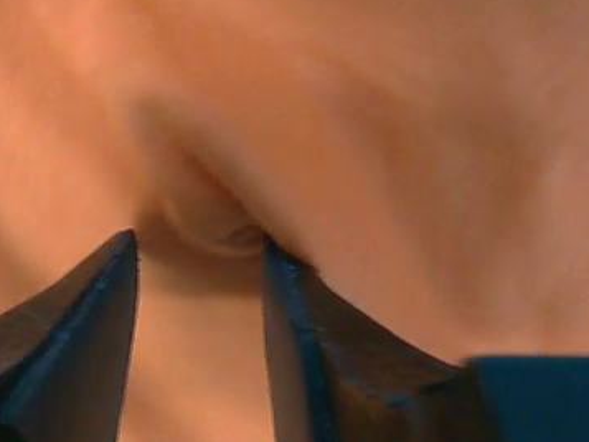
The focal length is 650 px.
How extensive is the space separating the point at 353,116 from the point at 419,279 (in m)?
0.05

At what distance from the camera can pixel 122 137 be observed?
0.14 meters

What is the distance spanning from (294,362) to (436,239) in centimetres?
9.1

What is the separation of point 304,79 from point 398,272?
58mm

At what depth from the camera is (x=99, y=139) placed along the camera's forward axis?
0.14 meters

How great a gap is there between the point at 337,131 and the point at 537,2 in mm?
49

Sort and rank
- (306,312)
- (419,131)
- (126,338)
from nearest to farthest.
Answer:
(306,312)
(126,338)
(419,131)

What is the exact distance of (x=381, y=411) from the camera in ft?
0.15

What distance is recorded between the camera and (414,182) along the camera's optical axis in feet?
0.51

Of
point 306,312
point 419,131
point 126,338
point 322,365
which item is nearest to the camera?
point 322,365

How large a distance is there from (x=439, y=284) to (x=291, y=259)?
0.06 meters

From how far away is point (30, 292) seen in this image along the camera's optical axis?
15.9 cm

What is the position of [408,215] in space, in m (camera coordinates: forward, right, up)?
(0.160, 0.027, 0.002)

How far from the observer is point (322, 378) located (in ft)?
0.25

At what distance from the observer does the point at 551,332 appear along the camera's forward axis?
18.5cm

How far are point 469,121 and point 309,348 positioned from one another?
84 millimetres

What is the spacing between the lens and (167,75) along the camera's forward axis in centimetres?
13.4

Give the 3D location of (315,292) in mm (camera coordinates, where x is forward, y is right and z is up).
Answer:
(108, 3, -12)

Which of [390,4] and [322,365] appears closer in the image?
[322,365]

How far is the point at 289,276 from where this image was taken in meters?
0.12

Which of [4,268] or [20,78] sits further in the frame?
[4,268]

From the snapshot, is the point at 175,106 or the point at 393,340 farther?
the point at 175,106

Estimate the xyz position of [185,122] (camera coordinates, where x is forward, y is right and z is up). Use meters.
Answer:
(0.140, -0.024, 0.022)
